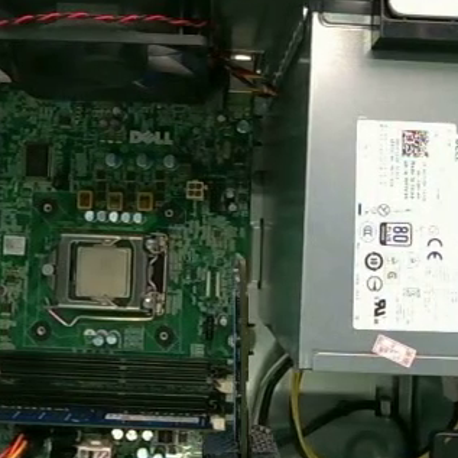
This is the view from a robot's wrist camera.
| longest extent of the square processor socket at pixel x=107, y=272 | 0.066 m |
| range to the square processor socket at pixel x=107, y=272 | 0.346 m |
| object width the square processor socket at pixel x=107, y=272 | 0.045 m |
